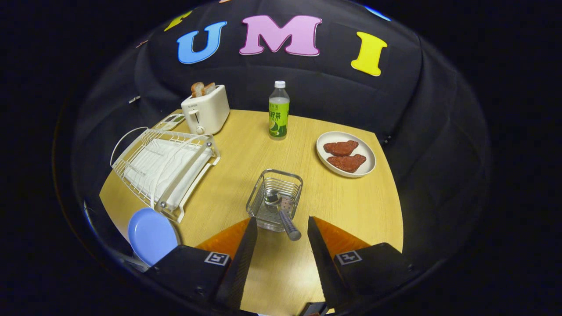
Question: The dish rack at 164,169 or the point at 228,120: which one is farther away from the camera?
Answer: The point at 228,120.

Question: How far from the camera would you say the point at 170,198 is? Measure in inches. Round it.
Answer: 11 in.

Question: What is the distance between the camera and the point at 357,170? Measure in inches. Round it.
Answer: 15 in.

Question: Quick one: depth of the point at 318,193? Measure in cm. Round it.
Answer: 33 cm.

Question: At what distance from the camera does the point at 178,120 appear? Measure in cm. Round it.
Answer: 52 cm.

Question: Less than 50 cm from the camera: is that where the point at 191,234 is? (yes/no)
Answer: Yes.

